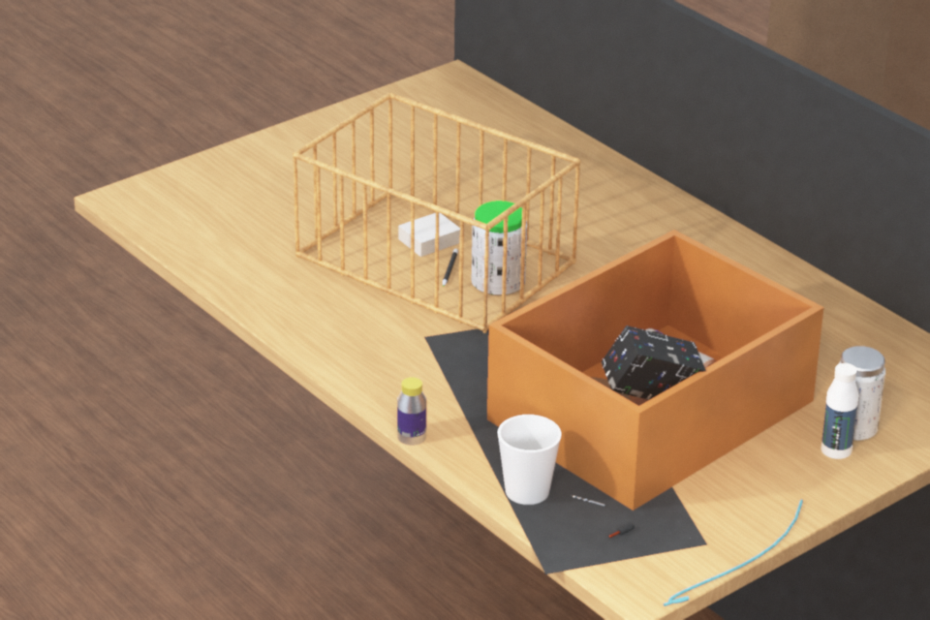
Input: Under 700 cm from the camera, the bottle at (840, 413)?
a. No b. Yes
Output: b. Yes
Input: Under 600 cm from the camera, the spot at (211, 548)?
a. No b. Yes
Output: b. Yes
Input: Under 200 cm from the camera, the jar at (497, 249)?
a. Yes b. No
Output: b. No
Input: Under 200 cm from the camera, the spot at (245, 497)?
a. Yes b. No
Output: b. No
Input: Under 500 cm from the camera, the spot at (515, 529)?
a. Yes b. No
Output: a. Yes
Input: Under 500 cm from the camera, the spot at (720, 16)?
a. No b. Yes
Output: a. No
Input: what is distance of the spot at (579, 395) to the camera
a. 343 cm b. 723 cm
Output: a. 343 cm
